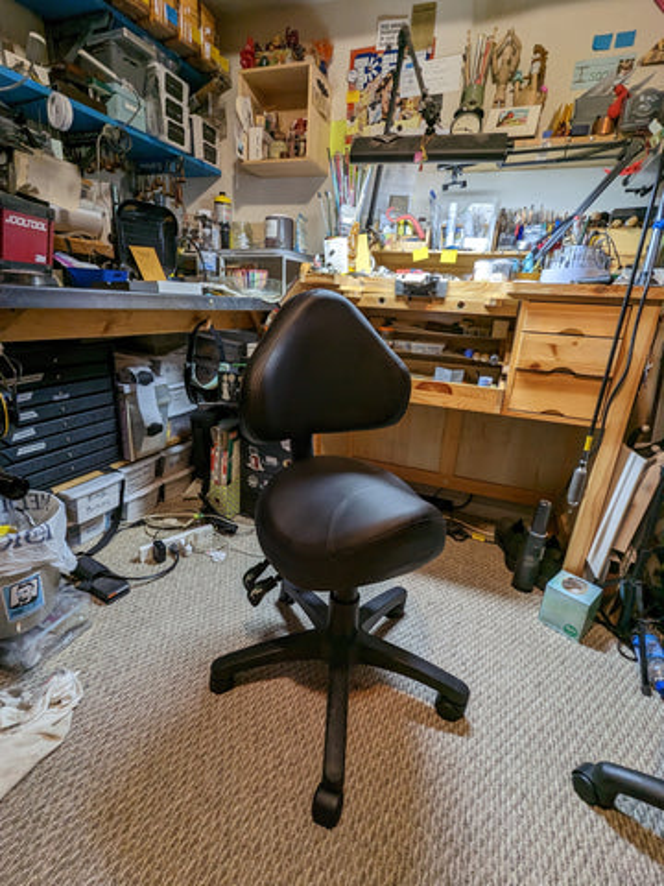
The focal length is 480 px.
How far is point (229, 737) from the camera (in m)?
0.731
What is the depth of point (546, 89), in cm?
126.8
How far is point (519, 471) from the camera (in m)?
1.373
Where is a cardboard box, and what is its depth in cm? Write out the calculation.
Location: (570, 604)
Endpoints: (570, 573), (570, 639)
Size in the image = 639 − 573 = 66 px
True size ≈ 13.0 cm
Distance = focal length × true size ÷ size in the image = 480 × 13.0 ÷ 66 = 94.5 cm
